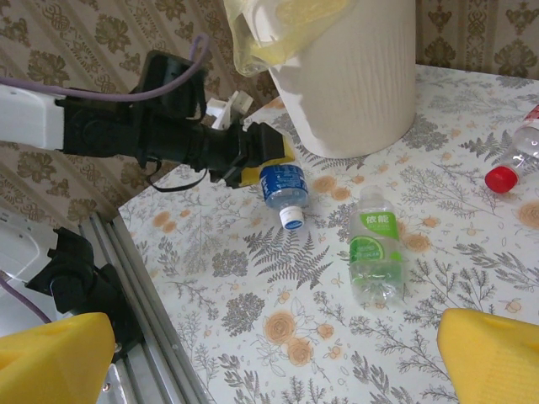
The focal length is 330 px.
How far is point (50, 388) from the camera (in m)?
0.069
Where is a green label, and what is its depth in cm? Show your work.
Location: (381, 222)
Endpoints: (365, 225), (397, 225)
Span in the image = 397 - 365 = 32 px
True span ≈ 3.7 cm
Depth = focal length · true span / span in the image = 330 · 3.7 / 32 = 38.2 cm
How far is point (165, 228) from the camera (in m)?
0.628
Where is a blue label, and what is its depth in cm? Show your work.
Location: (285, 176)
Endpoints: (261, 184), (303, 175)
Span in the image = √((303 - 261)² + (184 - 175)²) = 43 px
True span ≈ 6.1 cm
Depth = focal length · true span / span in the image = 330 · 6.1 / 43 = 46.8 cm
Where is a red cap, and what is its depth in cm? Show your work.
Location: (502, 178)
Endpoints: (492, 170), (511, 188)
Span in the image = √((511 - 492)² + (188 - 170)²) = 26 px
True span ≈ 3.0 cm
Depth = focal length · true span / span in the image = 330 · 3.0 / 26 = 38.1 cm
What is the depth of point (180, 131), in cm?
39.9
